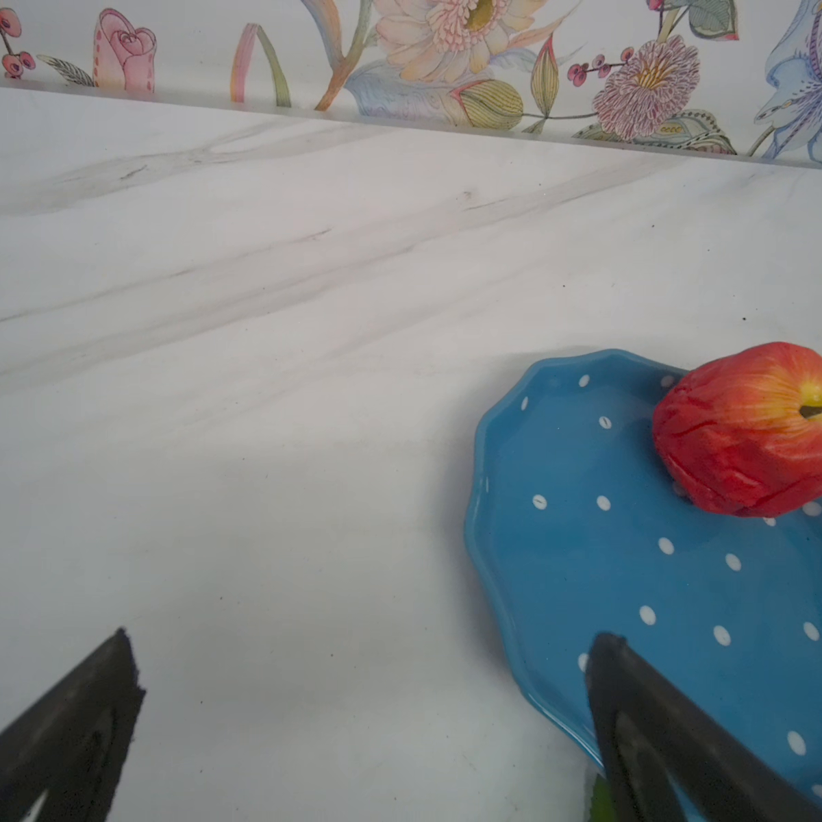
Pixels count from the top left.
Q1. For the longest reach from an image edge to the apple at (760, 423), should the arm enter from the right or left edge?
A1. Left

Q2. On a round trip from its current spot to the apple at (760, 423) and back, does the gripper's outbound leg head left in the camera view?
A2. No

